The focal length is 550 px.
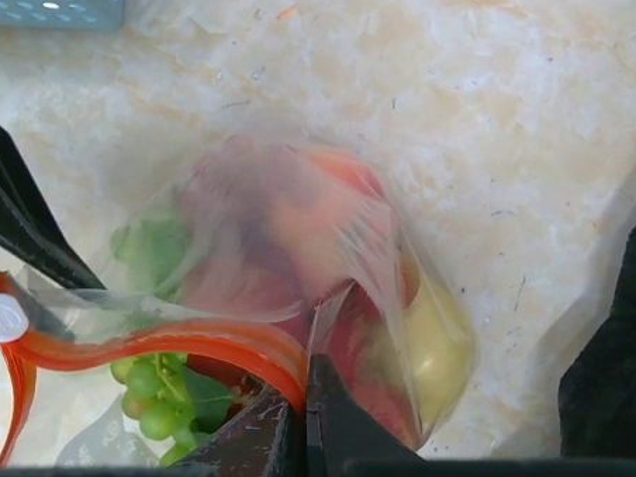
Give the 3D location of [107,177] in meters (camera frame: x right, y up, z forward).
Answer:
(-0.137, 0.039, 0.362)

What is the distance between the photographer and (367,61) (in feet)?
1.221

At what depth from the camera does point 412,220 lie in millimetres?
368

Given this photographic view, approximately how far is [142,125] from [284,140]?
9.3 centimetres

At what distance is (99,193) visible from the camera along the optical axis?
14.22 inches

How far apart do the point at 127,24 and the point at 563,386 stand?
1.174 ft

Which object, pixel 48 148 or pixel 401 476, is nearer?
pixel 401 476

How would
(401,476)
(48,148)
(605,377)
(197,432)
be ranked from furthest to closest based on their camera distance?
1. (48,148)
2. (605,377)
3. (197,432)
4. (401,476)

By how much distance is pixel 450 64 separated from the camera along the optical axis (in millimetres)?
374

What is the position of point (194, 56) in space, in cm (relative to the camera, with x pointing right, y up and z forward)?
(-8.0, 11.7, 36.8)

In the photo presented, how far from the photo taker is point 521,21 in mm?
378

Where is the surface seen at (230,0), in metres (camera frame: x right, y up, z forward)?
(-0.057, 0.154, 0.370)

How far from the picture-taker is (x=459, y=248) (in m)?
0.369

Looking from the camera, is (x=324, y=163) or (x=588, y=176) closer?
(x=324, y=163)

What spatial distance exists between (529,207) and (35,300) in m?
0.305

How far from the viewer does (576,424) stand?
12.22 inches

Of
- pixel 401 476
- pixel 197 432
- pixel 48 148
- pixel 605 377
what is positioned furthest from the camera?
pixel 48 148

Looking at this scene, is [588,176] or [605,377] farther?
[588,176]

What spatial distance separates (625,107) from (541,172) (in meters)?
0.074

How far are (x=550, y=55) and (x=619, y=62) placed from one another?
4.8cm

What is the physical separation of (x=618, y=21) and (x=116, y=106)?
340mm

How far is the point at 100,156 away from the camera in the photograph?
36.2cm

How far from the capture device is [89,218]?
36.0 centimetres
